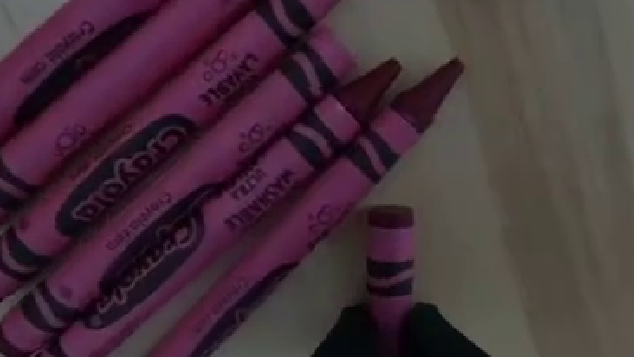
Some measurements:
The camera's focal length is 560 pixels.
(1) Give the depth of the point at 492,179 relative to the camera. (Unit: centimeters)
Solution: 10.2 cm.
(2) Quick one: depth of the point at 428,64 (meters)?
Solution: 0.100 m.
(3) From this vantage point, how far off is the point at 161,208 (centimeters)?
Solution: 9.5 cm.
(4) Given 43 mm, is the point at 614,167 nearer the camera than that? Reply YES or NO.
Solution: NO.
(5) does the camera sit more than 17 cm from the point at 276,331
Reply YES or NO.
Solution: NO.
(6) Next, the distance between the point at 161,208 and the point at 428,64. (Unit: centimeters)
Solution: 5.2 cm.
